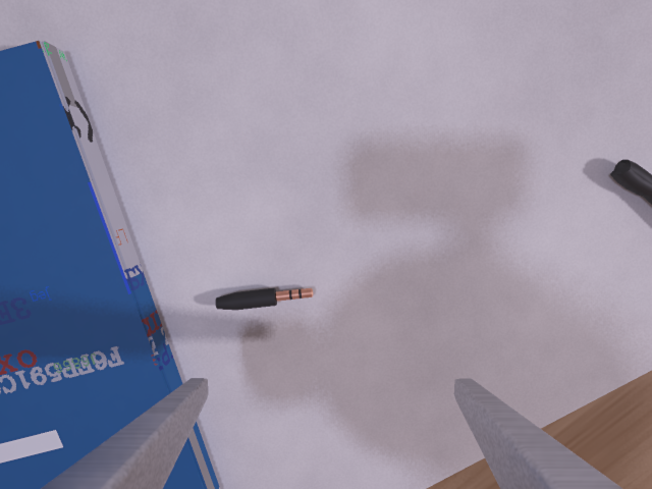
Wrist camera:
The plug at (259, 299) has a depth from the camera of 0.13 m.
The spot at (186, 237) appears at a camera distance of 0.13 m.
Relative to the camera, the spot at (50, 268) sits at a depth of 0.12 m.
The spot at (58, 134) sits 0.11 m from the camera.
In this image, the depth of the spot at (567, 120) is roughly 0.12 m.
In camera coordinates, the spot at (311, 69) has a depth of 0.12 m.
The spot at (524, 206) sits 0.13 m from the camera.
